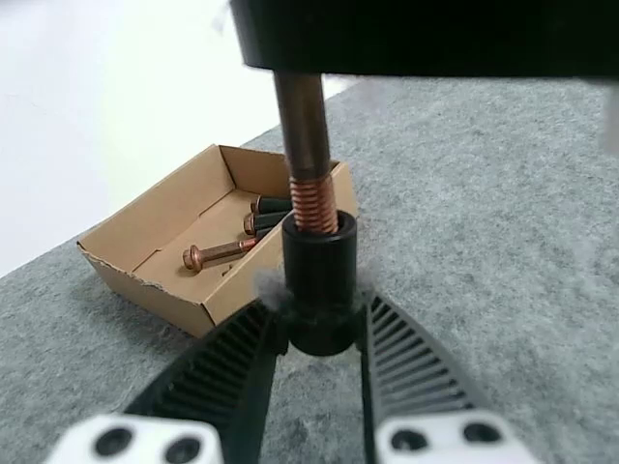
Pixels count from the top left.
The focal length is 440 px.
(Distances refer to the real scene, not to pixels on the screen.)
### The spot at pixel [311, 107] to the spot at pixel [562, 98], how far?
They're about 41.4 centimetres apart.

### Next, the distance between the black sleeve at [319, 280] and the spot at pixel [41, 329].
31.1 centimetres or so.

### how far the spot at pixel [156, 16] from the spot at pixel [44, 36]
Roughly 9.9 centimetres.

### please estimate depth for the black sleeve at [319, 280]
Depth: 10.8 centimetres.

### how far away is the spot at pixel [41, 329] from the camera in this shot
33.2 centimetres from the camera.

### The spot at pixel [311, 107] is less than 10 centimetres from camera, true?
Yes

